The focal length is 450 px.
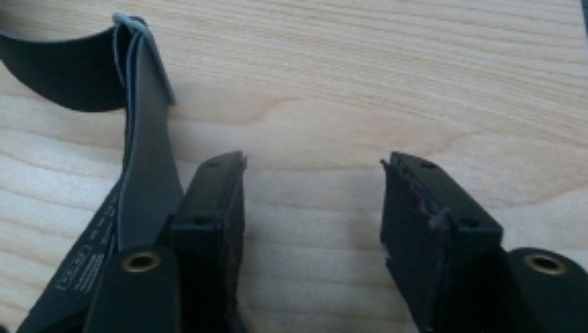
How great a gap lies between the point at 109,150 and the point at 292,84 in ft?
0.190

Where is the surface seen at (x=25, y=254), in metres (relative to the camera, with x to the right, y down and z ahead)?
(-0.067, 0.022, 0.106)

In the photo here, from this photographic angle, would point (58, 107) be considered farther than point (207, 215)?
Yes

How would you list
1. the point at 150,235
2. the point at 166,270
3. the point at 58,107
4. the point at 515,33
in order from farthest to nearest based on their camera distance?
the point at 515,33
the point at 58,107
the point at 150,235
the point at 166,270

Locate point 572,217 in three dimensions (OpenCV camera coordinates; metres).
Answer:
(0.072, 0.013, 0.119)

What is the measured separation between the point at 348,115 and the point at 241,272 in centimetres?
5.6

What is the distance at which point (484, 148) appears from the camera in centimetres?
12.9

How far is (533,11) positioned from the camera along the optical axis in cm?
16.0

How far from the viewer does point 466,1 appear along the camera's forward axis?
0.531ft

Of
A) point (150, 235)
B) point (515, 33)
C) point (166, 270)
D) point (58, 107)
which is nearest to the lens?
point (166, 270)

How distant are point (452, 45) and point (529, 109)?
32mm

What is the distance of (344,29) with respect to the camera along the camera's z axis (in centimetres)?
15.2

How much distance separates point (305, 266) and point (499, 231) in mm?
51

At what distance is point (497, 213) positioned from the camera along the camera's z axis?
0.118 meters

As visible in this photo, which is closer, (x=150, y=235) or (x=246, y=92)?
(x=150, y=235)

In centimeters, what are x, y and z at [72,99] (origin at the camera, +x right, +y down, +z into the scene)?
(-6.4, -2.0, 12.5)

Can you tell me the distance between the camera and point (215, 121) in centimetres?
12.9

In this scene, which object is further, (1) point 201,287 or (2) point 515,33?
(2) point 515,33

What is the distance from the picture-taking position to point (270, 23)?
15.2 centimetres

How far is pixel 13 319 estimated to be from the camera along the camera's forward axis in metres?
0.098

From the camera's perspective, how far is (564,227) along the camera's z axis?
11.7 cm

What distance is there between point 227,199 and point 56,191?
65 millimetres

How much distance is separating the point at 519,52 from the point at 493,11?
0.066 ft
